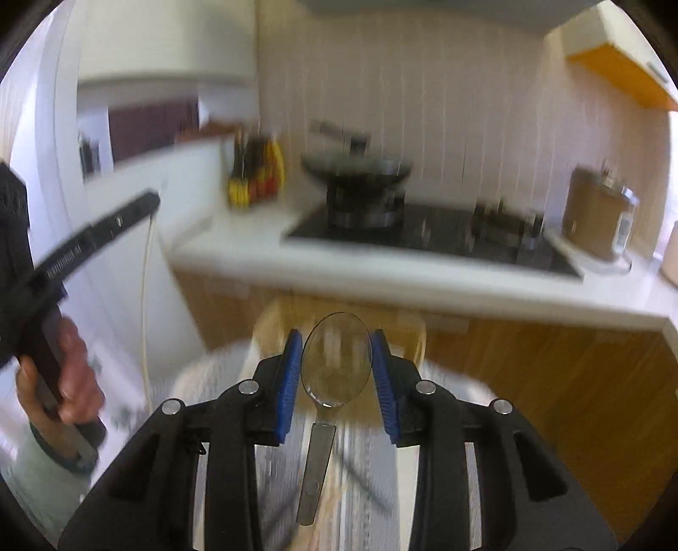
- Checking: how far is pixel (383, 223) from my camera right now? Use a full sentence.
- The camera sees pixel (383, 223) at a depth of 64.4cm.
- Checking: how far is pixel (161, 163) from my camera right now? Use a full sentence.
- The camera sees pixel (161, 163) at a depth of 54.1cm.
- Checking: how far is pixel (518, 380) from my camera right now? Use a full sentence.
- The camera sees pixel (518, 380) at a depth of 49.8cm.
- Checking: how far is pixel (331, 231) from my camera right now? Use a full sentence.
- The camera sees pixel (331, 231) at a depth of 61.1cm.
- Checking: how far is pixel (461, 332) from my camera right now? Use a full sentence.
- The camera sees pixel (461, 332) at a depth of 46.4cm.
- Checking: how far is pixel (473, 278) from my camera right now? Use a full sentence.
- The camera sees pixel (473, 278) at a depth of 42.4cm.
- Is pixel (198, 268) less than 40cm from the camera? Return a boolean.
- False
- Could you tell me how far apart pixel (473, 278) and pixel (461, 332) really are? Use a full sentence.
- The distance from pixel (473, 278) to pixel (461, 332) is 11.2cm.
